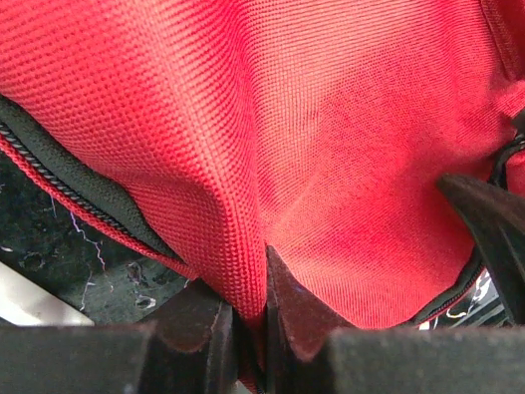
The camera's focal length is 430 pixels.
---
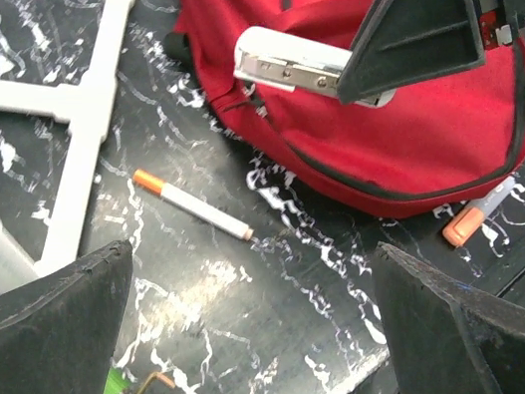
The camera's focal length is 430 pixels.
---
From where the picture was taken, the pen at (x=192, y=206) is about 39.9 cm away.
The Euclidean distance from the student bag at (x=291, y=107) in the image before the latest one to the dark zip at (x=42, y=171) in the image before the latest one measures 7.7 cm.
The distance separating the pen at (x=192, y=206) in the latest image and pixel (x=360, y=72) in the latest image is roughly 20.7 cm.
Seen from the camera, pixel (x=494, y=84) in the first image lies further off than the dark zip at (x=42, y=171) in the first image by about 10.2 cm.
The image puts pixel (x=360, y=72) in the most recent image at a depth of 25.3 cm.
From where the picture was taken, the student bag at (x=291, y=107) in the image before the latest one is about 14.2 cm away.
